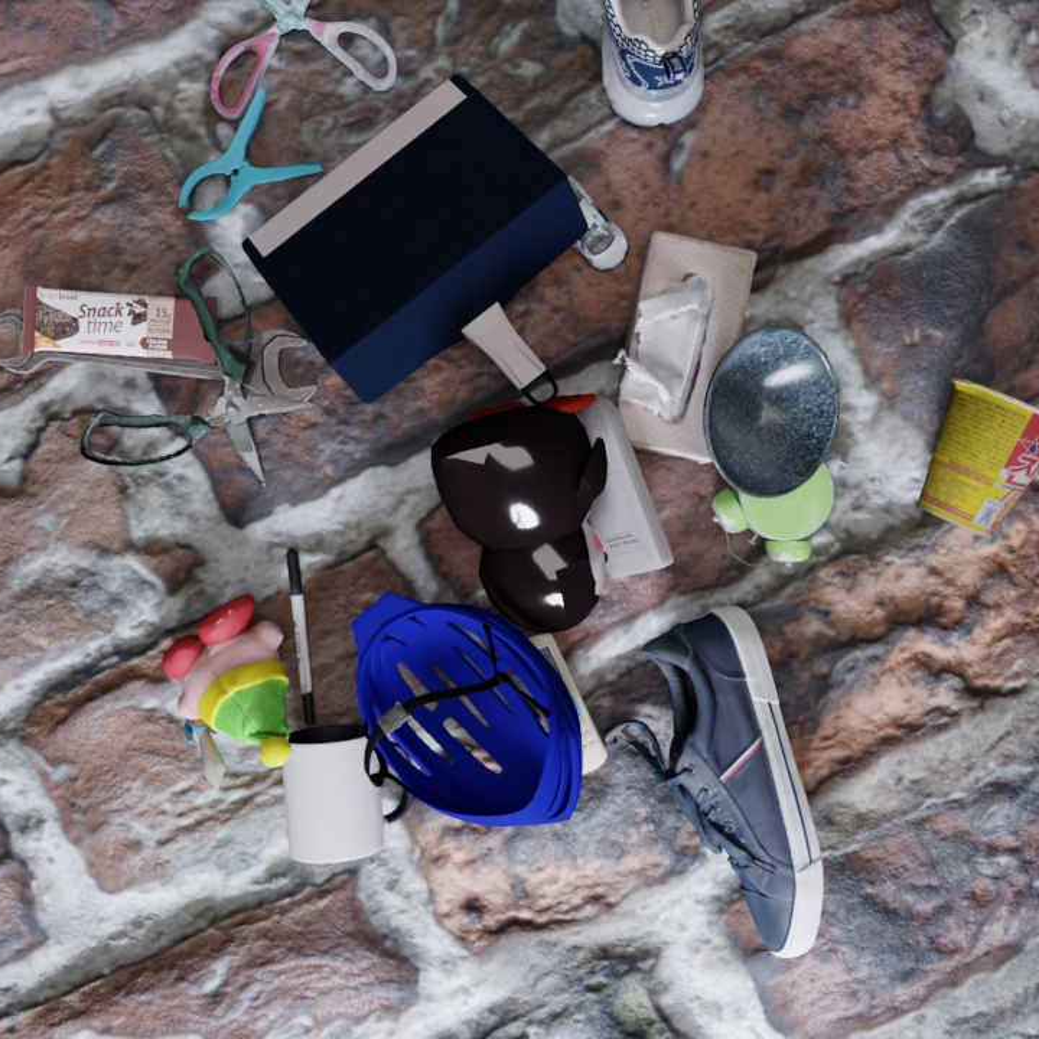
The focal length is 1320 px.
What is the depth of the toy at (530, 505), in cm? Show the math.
Edges: (530, 405), (530, 634)
True size ≈ 18.4 cm
Apparent size = 634 − 405 = 229 px
Distance = focal length × true size / apparent size = 1320 × 18.4 / 229 = 106.1 cm
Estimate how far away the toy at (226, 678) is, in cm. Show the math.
Edges: (220, 606), (275, 769)
True size ≈ 14.0 cm
Apparent size = √((275 − 220)² + (769 − 606)²) = 172 px
Distance = focal length × true size / apparent size = 1320 × 14.0 / 172 = 107.4 cm
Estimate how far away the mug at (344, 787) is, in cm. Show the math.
Edges: (344, 724), (344, 862)
True size ≈ 11.5 cm
Apparent size = 862 − 724 = 138 px
Distance = focal length × true size / apparent size = 1320 × 11.5 / 138 = 110.0 cm
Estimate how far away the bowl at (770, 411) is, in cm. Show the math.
Edges: (770, 326), (770, 497)
True size ≈ 13.8 cm
Apparent size = 497 − 326 = 171 px
Distance = focal length × true size / apparent size = 1320 × 13.8 / 171 = 106.5 cm
